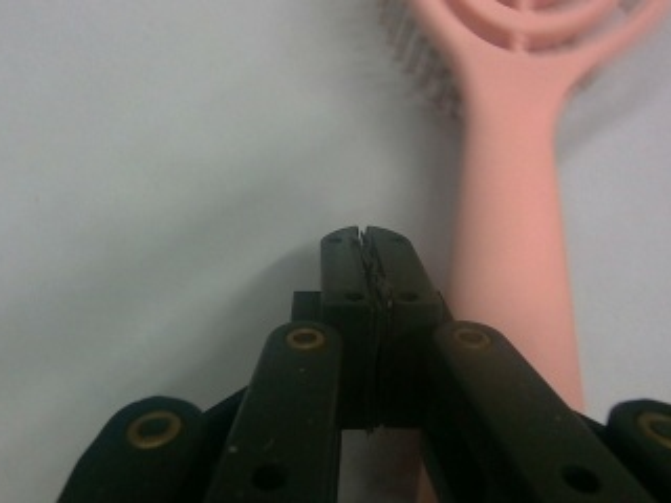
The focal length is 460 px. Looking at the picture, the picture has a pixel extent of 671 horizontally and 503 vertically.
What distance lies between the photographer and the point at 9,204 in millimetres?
122

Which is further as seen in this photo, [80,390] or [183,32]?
[183,32]

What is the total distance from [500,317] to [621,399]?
46mm

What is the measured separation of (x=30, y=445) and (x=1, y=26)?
0.129 m

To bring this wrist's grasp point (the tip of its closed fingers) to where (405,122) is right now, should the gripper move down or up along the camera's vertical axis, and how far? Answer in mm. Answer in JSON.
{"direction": "up", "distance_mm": 44}

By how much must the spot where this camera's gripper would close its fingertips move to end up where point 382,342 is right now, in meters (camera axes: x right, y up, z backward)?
(0.002, -0.007, 0.042)

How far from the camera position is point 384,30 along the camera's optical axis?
139 millimetres

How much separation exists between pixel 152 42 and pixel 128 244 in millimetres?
66

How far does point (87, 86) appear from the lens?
0.134 m

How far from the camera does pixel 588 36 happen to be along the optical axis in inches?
4.30

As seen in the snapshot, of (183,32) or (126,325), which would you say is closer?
(126,325)

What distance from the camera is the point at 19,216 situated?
4.77 inches

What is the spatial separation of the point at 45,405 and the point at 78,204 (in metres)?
0.053

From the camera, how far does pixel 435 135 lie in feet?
0.419

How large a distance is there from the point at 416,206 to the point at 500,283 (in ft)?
0.129

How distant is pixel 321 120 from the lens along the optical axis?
12.9 centimetres

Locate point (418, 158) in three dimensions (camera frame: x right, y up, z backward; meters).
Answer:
(0.022, 0.025, -0.125)

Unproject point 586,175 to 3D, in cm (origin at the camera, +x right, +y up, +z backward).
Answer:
(6.7, 2.0, -12.4)

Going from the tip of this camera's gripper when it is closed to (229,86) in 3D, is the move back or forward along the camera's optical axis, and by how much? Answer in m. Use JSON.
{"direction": "forward", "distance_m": 0.019}

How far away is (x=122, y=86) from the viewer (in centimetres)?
13.4

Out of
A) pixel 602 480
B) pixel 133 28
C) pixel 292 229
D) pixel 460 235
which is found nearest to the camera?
pixel 602 480

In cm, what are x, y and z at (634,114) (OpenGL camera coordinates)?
(8.3, 3.8, -12.9)

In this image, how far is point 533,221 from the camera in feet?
0.317

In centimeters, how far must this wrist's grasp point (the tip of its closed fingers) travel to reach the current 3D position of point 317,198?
2.6

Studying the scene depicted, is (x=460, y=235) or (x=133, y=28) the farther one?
(x=133, y=28)

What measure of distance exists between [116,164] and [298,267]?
2.38 inches

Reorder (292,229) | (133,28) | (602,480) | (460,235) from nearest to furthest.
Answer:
1. (602,480)
2. (460,235)
3. (292,229)
4. (133,28)
